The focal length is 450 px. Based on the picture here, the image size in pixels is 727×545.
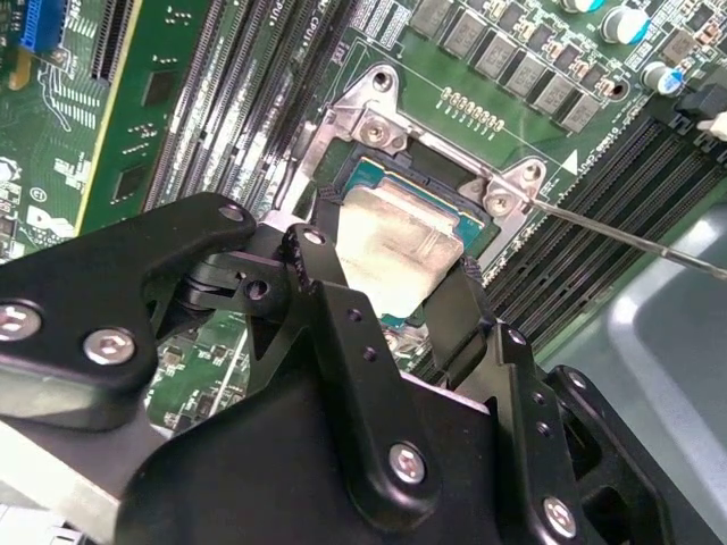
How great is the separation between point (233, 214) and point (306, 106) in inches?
1.86

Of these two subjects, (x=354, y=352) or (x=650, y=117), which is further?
(x=650, y=117)

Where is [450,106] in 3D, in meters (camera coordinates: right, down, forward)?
(0.026, -0.049, 0.134)

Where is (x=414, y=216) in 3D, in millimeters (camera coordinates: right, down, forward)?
(16, -17, 138)

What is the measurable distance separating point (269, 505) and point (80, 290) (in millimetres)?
41

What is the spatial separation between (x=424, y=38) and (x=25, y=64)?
0.354 ft

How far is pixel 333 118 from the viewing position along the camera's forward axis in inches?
5.24

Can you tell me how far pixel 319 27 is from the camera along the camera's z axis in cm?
12.1

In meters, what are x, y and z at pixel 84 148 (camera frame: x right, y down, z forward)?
(-0.088, -0.039, 0.141)

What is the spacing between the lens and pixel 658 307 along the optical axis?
0.525 feet

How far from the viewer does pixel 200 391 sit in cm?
20.4

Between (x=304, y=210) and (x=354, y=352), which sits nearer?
(x=354, y=352)

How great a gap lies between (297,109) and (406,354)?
0.345ft

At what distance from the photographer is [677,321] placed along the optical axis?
15.1cm

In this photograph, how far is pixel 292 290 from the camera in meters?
0.101

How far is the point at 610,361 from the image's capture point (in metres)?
0.166

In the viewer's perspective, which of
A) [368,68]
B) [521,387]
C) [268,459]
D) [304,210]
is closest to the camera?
[268,459]

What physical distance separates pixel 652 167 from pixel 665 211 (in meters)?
0.019

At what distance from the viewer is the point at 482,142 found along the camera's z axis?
14.0 centimetres

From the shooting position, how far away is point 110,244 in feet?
0.251

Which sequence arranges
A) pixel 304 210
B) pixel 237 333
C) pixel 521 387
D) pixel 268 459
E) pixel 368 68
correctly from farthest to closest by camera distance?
1. pixel 237 333
2. pixel 304 210
3. pixel 368 68
4. pixel 521 387
5. pixel 268 459

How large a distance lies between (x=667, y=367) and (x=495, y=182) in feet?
0.276
